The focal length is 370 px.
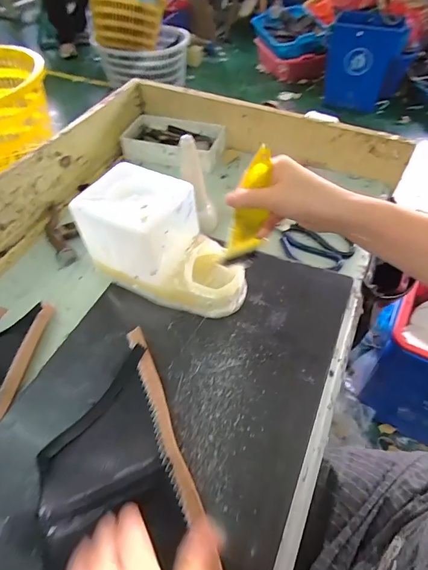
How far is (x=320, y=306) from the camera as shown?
461 mm

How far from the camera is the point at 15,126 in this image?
1219mm

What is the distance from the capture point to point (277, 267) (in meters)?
0.504

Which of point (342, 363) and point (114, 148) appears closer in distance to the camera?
point (342, 363)

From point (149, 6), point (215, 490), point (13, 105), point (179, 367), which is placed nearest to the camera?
point (215, 490)

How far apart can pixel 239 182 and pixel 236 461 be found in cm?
50.0

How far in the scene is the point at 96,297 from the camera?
53.3 centimetres

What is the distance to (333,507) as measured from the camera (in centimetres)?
41.8

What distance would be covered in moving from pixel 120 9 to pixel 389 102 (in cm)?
179.6

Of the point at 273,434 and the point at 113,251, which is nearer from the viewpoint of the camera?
the point at 273,434

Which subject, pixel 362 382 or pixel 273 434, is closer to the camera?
pixel 273 434

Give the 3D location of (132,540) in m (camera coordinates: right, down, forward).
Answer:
(-0.054, 0.169, 0.244)

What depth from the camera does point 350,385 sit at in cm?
116.1

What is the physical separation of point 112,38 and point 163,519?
271.0cm

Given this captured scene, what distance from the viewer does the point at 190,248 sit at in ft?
1.559

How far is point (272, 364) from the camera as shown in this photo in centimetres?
41.3

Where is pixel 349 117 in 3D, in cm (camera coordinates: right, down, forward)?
(94.7, -117.5, 256.9)

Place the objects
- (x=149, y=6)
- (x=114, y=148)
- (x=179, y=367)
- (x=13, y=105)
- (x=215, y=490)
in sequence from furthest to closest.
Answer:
(x=149, y=6) > (x=13, y=105) > (x=114, y=148) > (x=179, y=367) > (x=215, y=490)

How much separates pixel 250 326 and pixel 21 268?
36.4 cm

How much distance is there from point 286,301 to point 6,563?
1.231 feet

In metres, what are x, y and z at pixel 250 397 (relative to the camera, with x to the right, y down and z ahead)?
(0.039, 0.120, 0.390)

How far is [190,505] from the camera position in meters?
0.315

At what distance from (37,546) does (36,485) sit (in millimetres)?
48
